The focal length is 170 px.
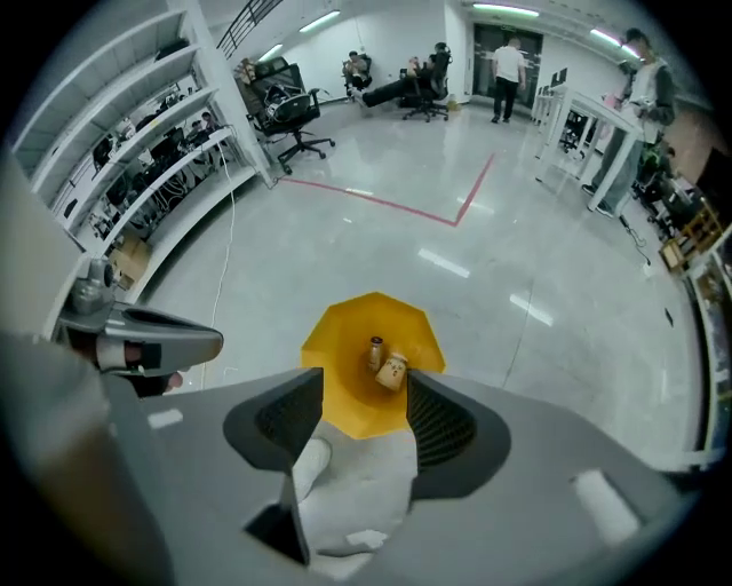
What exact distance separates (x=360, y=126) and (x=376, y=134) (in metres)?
0.700

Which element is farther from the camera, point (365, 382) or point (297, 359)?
point (297, 359)

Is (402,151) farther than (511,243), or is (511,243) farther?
(402,151)

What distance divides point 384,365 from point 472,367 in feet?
0.893

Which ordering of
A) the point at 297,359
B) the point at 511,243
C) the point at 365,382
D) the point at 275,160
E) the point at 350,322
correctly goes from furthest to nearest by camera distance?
the point at 275,160
the point at 511,243
the point at 297,359
the point at 365,382
the point at 350,322

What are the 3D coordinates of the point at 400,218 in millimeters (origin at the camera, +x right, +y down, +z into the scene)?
(165, -339, 811)

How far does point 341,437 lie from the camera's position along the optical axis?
1.358ft

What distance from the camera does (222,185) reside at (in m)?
1.258

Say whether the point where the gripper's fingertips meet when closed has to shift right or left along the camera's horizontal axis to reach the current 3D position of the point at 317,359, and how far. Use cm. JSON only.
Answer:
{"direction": "left", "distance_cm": 8.7}

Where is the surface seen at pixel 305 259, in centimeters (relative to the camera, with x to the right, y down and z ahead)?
(-28.4, -13.0, 77.5)

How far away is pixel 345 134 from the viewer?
1867 millimetres

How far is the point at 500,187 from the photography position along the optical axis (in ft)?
2.809

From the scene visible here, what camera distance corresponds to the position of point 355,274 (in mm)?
685

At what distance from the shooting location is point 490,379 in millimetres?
420

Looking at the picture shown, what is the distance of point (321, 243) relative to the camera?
2.654 ft

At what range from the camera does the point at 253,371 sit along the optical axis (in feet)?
1.796

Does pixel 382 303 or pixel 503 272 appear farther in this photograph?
pixel 503 272

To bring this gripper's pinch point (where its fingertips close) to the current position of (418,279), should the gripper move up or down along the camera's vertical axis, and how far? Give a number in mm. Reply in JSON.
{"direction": "up", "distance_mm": 80}

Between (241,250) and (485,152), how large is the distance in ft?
6.839

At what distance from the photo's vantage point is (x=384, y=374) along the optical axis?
426 millimetres

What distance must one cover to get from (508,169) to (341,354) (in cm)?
167.1

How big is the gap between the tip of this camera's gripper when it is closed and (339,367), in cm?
31.1

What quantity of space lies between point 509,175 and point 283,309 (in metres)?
1.670

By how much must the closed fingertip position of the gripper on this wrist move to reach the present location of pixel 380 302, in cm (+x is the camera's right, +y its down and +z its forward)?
(3.2, -2.4, 21.9)

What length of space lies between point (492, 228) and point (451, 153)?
96.0 cm

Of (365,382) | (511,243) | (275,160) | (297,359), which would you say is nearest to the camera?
(365,382)

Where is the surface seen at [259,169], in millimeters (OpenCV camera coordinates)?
(-1019, -1106, 1298)
